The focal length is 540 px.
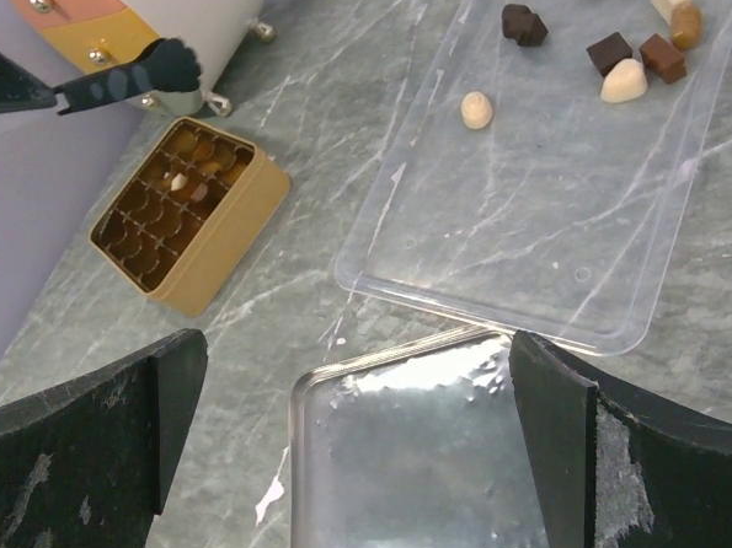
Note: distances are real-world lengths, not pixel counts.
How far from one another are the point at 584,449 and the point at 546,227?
0.32 m

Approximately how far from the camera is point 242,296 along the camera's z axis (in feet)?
1.72

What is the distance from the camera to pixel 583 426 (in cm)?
9.5

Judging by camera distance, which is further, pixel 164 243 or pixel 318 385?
pixel 164 243

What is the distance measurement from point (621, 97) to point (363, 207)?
0.757 feet

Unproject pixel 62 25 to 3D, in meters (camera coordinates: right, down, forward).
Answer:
(-0.345, -0.283, 0.610)

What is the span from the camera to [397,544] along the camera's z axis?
342 millimetres

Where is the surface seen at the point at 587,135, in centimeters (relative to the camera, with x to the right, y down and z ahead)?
(17.2, -10.7, 40.9)

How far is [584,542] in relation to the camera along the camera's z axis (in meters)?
0.10

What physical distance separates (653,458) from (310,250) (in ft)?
1.46

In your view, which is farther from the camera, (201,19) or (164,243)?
(201,19)

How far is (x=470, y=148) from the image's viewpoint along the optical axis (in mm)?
463

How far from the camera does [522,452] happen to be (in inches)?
12.96

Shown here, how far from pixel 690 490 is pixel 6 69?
0.44 meters

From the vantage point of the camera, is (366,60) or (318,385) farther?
(366,60)

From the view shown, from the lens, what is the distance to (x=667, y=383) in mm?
306

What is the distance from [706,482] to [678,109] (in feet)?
1.31

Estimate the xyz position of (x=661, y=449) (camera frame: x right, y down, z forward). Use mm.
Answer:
(39, 23, 69)

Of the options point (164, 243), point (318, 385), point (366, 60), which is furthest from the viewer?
point (366, 60)

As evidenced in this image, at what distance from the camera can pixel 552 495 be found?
11.2 cm

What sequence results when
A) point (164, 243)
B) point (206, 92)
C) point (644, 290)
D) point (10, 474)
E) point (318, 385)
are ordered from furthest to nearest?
point (206, 92) > point (164, 243) > point (318, 385) > point (644, 290) > point (10, 474)

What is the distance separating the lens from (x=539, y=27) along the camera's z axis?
46.2cm

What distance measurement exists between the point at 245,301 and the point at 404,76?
280 mm
